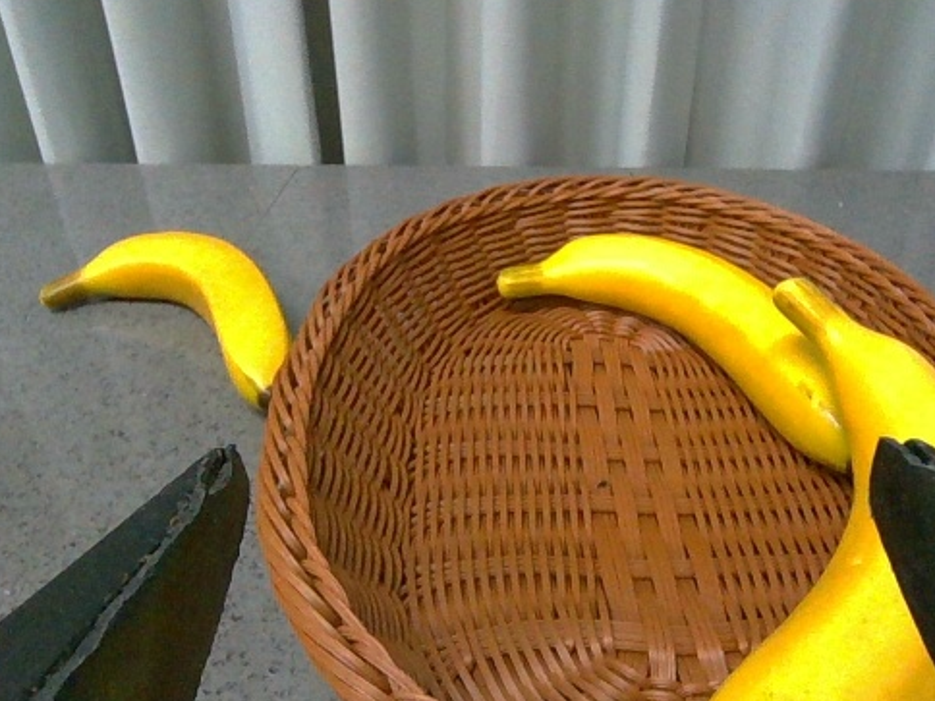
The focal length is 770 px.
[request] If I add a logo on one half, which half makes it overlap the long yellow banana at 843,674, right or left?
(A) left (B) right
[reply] (B)
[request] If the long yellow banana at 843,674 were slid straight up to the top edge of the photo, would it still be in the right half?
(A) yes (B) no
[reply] (A)
